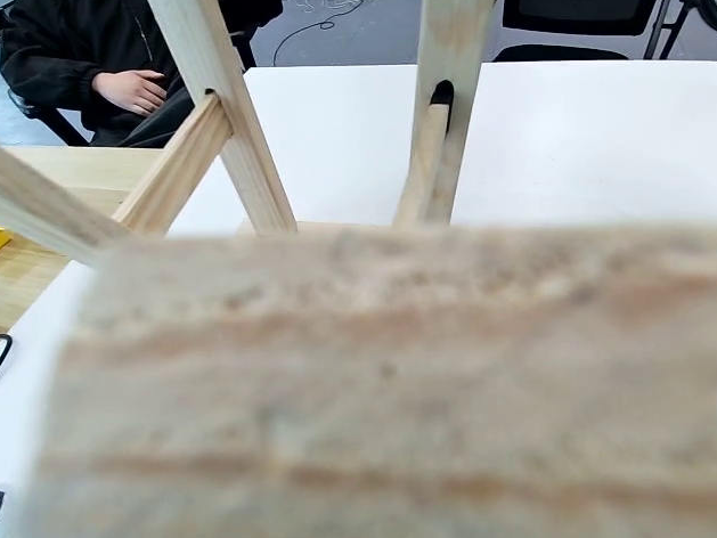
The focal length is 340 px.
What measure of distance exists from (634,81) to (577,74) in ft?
0.23

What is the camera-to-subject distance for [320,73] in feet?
1.93

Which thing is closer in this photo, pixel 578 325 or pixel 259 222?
pixel 578 325

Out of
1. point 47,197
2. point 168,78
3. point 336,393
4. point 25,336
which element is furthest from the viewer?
point 168,78

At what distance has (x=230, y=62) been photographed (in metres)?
0.18

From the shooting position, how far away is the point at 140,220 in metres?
0.14

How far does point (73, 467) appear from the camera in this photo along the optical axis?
0.04 metres

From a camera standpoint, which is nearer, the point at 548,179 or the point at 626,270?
the point at 626,270

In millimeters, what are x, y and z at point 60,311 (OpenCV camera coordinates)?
(-300, 44, 358)

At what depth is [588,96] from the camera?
0.44 metres

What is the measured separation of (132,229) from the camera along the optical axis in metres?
0.13

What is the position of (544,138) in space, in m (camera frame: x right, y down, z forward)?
(0.215, -0.150, 0.404)

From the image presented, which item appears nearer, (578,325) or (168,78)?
(578,325)

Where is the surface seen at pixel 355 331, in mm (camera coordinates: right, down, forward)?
(0, 9, 50)

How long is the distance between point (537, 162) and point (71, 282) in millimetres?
519

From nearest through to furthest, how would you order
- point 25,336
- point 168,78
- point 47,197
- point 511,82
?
point 47,197, point 25,336, point 511,82, point 168,78

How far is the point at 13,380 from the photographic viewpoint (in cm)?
31.7

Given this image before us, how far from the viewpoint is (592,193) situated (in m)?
0.34

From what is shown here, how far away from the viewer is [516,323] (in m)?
0.05

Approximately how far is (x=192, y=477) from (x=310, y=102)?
0.57 metres

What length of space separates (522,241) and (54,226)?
0.493ft

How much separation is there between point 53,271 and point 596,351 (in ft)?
1.78

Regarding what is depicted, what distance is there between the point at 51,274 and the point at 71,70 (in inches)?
27.44
